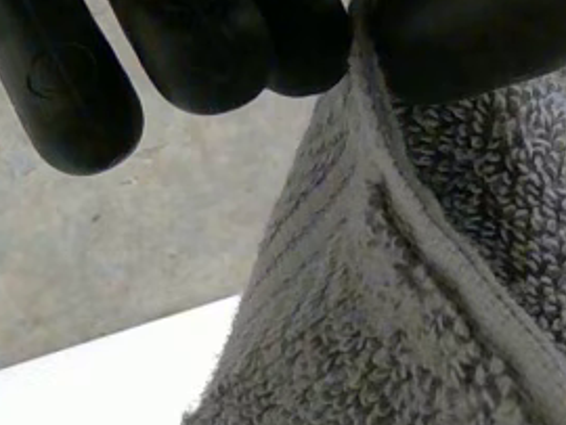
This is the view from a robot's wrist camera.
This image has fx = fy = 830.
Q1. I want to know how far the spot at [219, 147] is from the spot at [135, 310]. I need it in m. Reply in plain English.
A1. The actual distance between the spot at [219, 147] and the spot at [135, 310] is close to 0.156 m.

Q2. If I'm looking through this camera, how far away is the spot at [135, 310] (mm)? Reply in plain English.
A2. The distance between the lens and the spot at [135, 310] is 713 mm.

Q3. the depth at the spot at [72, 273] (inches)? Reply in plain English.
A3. The distance between the lens and the spot at [72, 273] is 27.3 in.

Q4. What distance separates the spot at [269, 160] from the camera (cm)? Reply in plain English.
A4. The camera is separated from the spot at [269, 160] by 72.3 cm.

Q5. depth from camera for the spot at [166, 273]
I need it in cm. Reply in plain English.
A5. Measured from the camera, the spot at [166, 273] is 71.6 cm away.

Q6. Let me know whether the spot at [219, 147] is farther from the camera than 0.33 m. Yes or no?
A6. Yes

